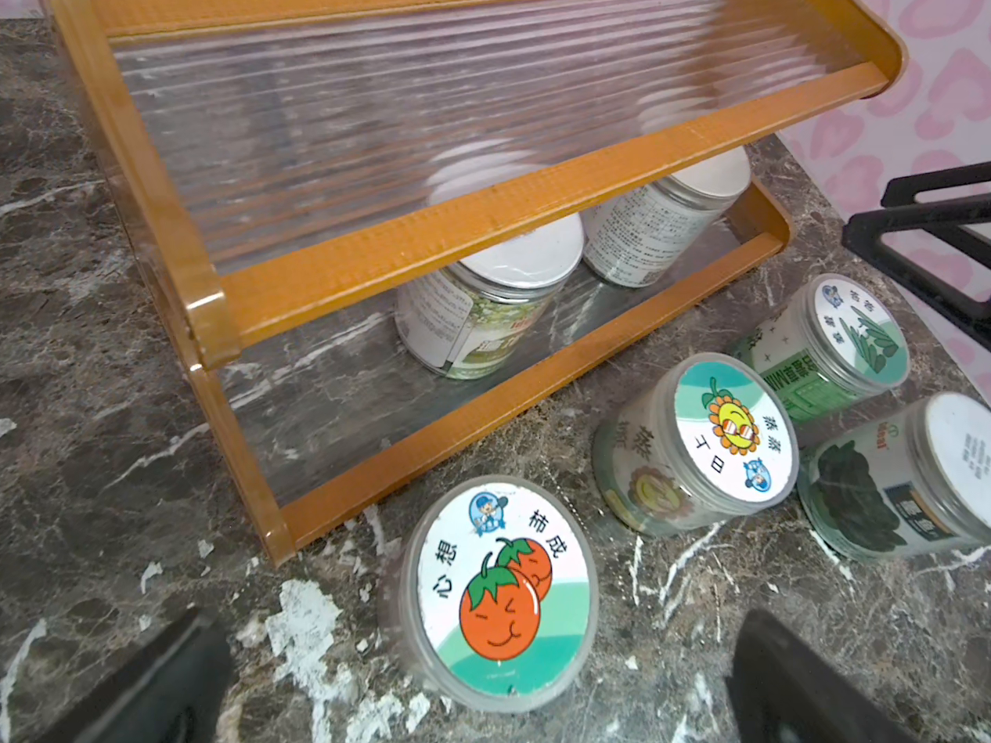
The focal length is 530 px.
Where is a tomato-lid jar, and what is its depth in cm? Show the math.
Position in the image: (489, 588)
Edge pixels: (407, 541), (589, 650)
Size in the image = sqrt((589 - 407)^2 + (650 - 541)^2) = 212 px
Real size ≈ 8.4 cm
Depth = focal length * real size / size in the image = 530 * 8.4 / 212 = 21.0 cm
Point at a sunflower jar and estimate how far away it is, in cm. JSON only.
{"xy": [693, 454], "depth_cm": 27.2}
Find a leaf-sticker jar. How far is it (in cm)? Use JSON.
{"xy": [829, 353], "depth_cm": 34.5}
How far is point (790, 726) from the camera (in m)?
0.080
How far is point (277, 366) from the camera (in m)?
0.313
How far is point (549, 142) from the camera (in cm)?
23.3
